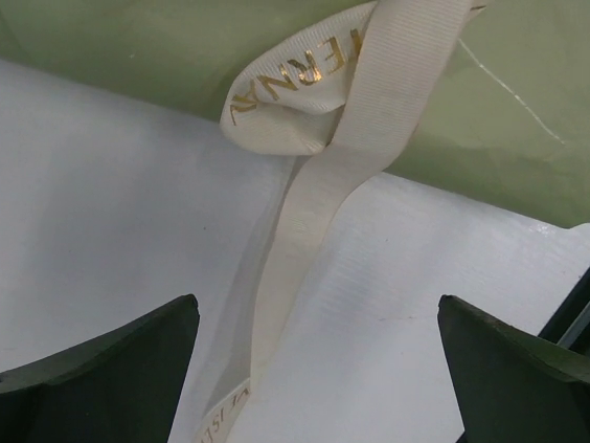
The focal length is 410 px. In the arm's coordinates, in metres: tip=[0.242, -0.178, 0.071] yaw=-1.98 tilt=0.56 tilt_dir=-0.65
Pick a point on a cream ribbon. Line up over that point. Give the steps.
Cream ribbon: at (280, 110)
Going straight down, the gripper lands at: (300, 254)
Gap right in the picture ≈ -0.010 m
Gap up in the picture ≈ 0.066 m
Picture right, in the arm's axes = (cos(yaw), sin(yaw)) = (cos(-1.98), sin(-1.98)) = (-0.398, -0.917)
Picture up, in the arm's axes = (-sin(yaw), cos(yaw)) = (0.917, -0.398)
Move = gap right * picture right + gap up * picture up = -0.010 * (-0.398, -0.917) + 0.066 * (0.917, -0.398) = (0.065, -0.017) m
Target = tip + move = (0.242, -0.178) + (0.065, -0.017) = (0.307, -0.195) m
Distance to move = sqrt(0.065^2 + (-0.017)^2) = 0.067 m
Lined up before the move (within 0.02 m)? 0.067 >= 0.02, so no
